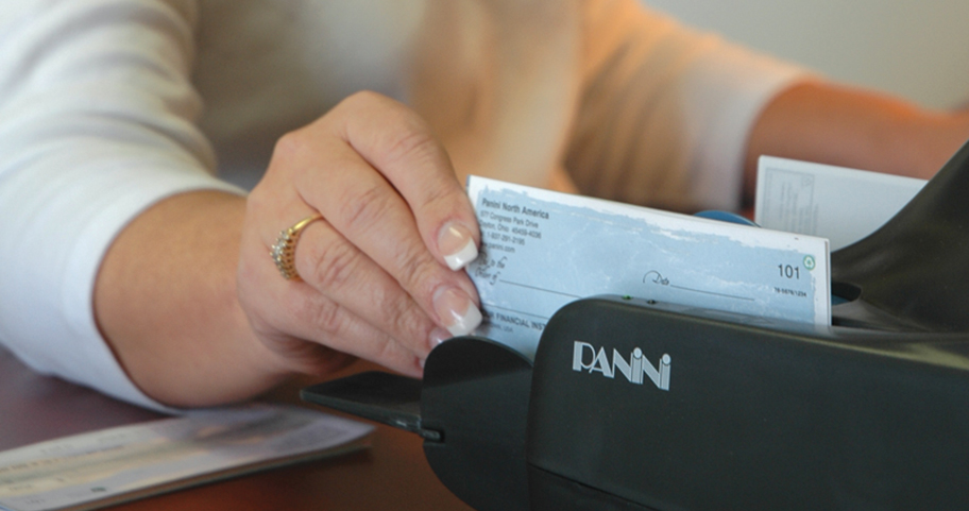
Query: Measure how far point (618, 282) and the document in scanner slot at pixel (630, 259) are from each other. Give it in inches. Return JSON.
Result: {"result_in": 0.4}
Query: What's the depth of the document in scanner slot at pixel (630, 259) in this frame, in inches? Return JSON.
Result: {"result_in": 16.2}
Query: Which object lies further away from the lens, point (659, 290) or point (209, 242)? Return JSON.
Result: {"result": "point (209, 242)"}
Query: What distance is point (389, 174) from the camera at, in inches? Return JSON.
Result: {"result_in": 19.6}
